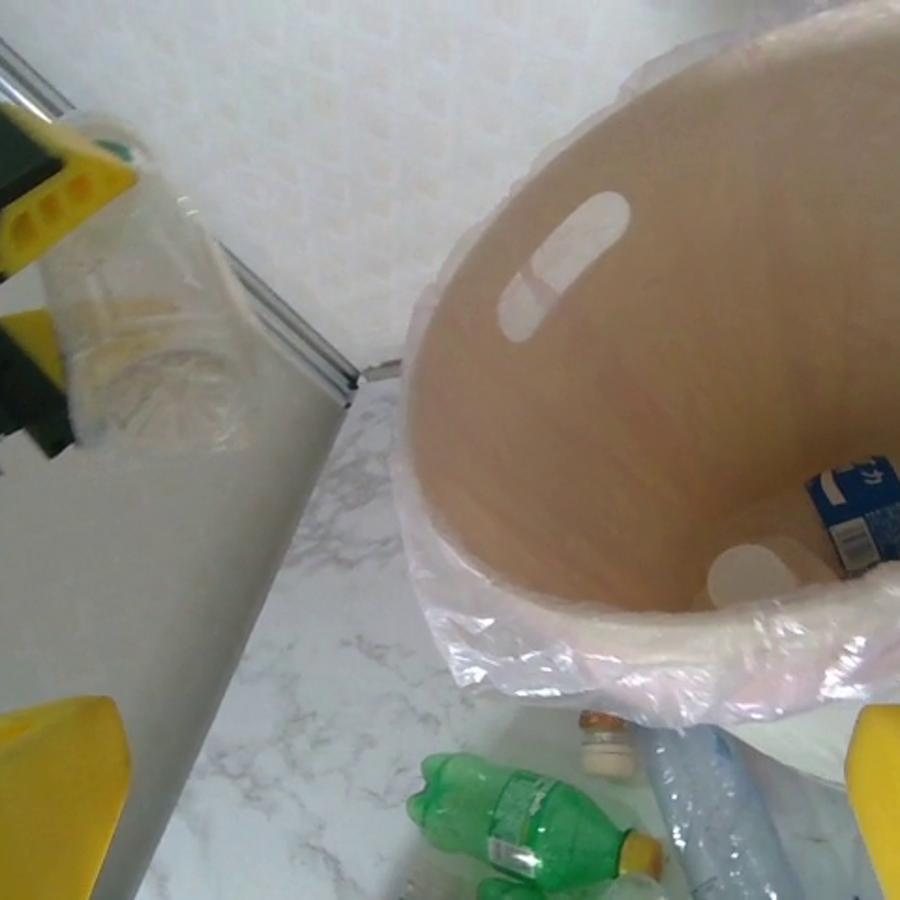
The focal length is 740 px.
Current distance from fingertips to the bin at (797, 261)?
A) 0.565 metres B) 0.356 metres
B
I'm the arm. In my wrist camera, how far is the bottle at (518, 820) above or below where I'm pointing?
A) down by 0.305 metres B) up by 0.305 metres
A
What left-right shift would put the TCP in line with the bottle at (518, 820), in m?
right by 0.018 metres
How far to go forward till I'm level with the bottle at (518, 820)?
A) 0.235 metres B) 0.033 metres C) 0.122 metres D) 0.063 metres
A
